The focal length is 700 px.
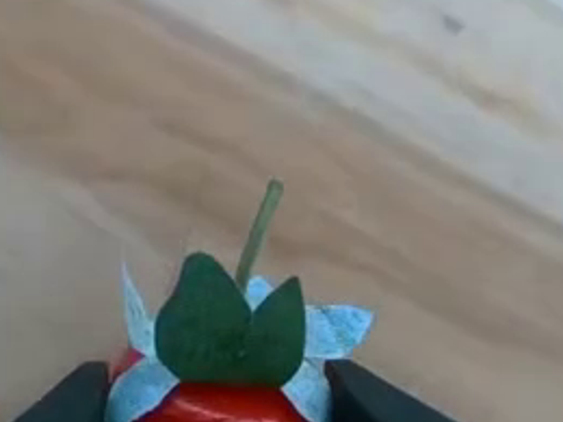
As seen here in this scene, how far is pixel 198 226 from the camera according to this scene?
0.406ft

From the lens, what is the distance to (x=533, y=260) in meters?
0.149

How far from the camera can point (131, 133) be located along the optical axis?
0.121 m

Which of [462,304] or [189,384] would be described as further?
[462,304]

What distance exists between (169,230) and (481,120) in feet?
0.216

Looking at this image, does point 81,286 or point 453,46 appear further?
point 453,46

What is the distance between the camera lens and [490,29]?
0.489 feet

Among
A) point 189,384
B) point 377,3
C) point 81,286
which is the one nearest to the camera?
point 189,384

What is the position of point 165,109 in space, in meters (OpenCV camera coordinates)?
(-0.020, -0.018, 0.123)

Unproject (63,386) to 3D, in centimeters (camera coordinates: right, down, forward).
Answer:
(-2.9, 2.4, 9.0)

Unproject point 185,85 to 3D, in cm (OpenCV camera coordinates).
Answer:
(-1.7, -2.2, 12.5)

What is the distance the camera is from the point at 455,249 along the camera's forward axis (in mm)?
142

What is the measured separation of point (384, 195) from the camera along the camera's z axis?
138 millimetres

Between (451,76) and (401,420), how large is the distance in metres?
0.080

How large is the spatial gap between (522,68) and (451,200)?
3.1cm

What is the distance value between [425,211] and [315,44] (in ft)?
0.123

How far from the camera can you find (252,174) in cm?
12.8

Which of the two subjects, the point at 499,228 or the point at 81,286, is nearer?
the point at 81,286

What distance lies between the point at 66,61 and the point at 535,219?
0.096 m

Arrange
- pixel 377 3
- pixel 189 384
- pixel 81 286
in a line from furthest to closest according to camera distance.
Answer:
pixel 377 3 → pixel 81 286 → pixel 189 384

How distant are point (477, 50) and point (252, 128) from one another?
0.161 feet

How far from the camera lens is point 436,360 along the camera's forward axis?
0.457 feet

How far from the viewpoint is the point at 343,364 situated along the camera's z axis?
107 mm
